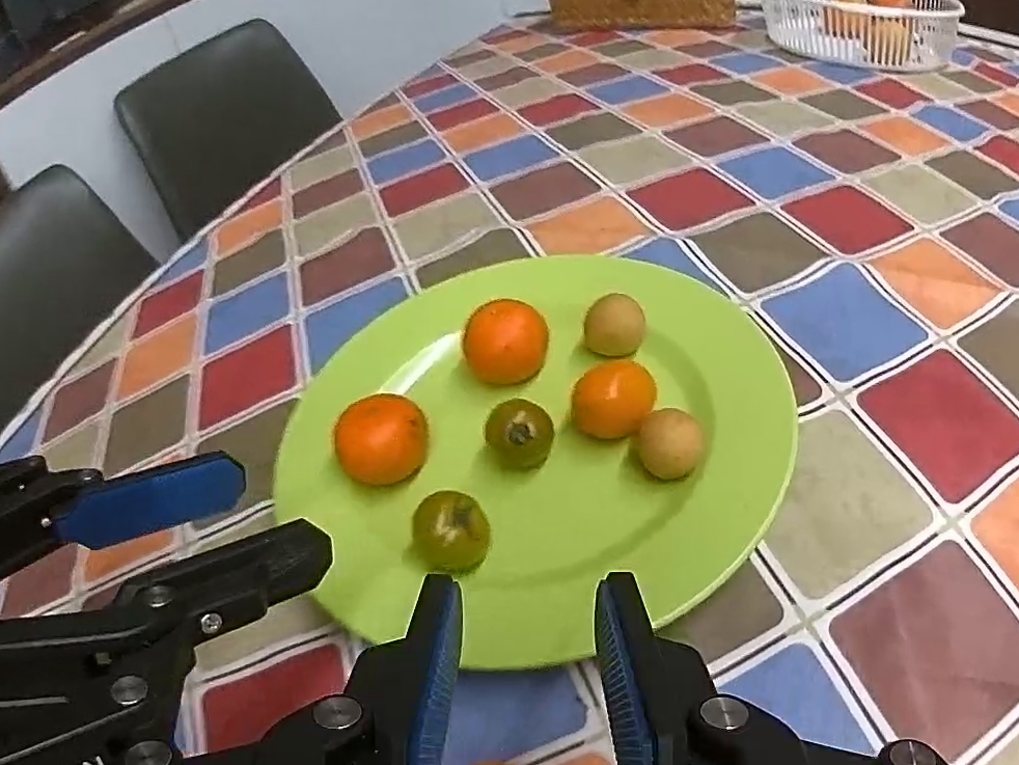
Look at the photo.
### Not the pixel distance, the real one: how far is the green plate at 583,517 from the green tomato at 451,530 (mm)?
Best guess: 53mm.

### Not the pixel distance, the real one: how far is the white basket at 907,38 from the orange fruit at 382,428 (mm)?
Best guess: 660mm.

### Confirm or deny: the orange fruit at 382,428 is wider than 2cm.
yes

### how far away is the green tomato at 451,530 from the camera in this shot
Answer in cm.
It's about 22cm away.

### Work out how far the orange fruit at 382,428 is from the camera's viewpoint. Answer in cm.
Looks like 25cm.

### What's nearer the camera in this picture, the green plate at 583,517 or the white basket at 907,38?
Closer: the green plate

